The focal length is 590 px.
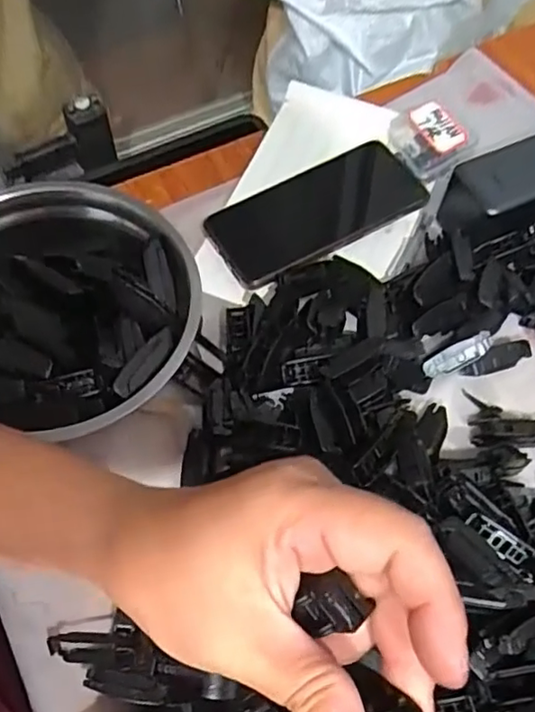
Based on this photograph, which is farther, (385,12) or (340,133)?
(385,12)

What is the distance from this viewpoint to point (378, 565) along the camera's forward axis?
0.495ft

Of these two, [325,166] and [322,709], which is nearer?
[322,709]

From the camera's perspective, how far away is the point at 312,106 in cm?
55.6

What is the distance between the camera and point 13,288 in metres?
0.40

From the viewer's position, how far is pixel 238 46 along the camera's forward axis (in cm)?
136.6

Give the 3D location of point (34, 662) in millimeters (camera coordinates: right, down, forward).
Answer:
(-140, 183, 316)

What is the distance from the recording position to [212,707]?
0.28m

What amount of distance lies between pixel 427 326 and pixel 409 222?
114 millimetres

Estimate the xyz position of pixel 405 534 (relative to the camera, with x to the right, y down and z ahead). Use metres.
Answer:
(0.036, 0.047, 0.149)

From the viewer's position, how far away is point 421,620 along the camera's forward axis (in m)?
0.14

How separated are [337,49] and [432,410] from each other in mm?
831

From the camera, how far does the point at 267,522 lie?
15.7 cm

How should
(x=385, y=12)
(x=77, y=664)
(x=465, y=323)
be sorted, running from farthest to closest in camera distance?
(x=385, y=12) → (x=465, y=323) → (x=77, y=664)

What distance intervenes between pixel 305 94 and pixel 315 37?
576 millimetres

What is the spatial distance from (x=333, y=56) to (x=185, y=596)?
3.508ft

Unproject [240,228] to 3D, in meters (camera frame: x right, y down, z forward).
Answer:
(-0.025, -0.098, 0.523)

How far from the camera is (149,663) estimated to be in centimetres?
30.4

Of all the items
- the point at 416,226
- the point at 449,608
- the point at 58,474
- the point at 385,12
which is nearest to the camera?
the point at 449,608

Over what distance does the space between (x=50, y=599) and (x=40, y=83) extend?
1.19 m

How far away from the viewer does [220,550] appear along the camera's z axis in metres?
0.16

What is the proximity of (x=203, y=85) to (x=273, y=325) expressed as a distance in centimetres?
121.5
